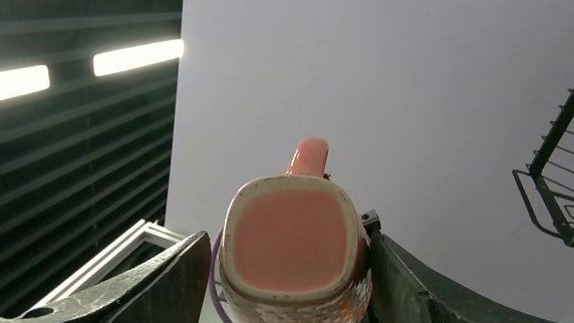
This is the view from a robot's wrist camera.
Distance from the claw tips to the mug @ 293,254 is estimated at 0.029 metres.
